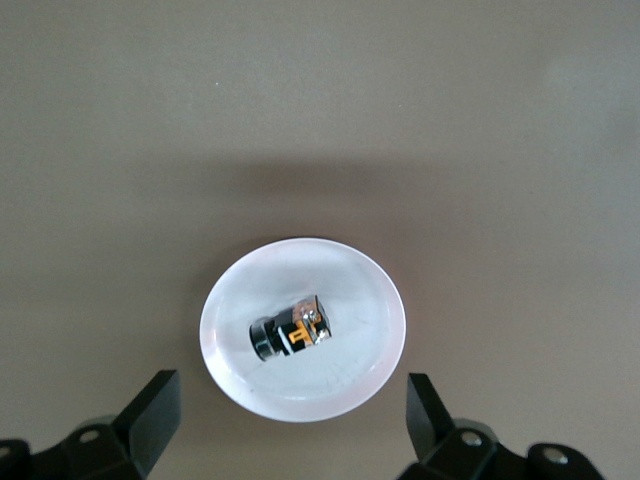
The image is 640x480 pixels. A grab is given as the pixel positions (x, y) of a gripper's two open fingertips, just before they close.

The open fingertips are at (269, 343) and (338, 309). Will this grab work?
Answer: No

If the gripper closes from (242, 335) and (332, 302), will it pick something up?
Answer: Yes

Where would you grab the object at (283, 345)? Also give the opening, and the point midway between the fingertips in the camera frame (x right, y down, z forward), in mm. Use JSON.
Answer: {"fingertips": [[278, 292], [302, 354]], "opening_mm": 66, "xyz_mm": [-29, 74, 351]}

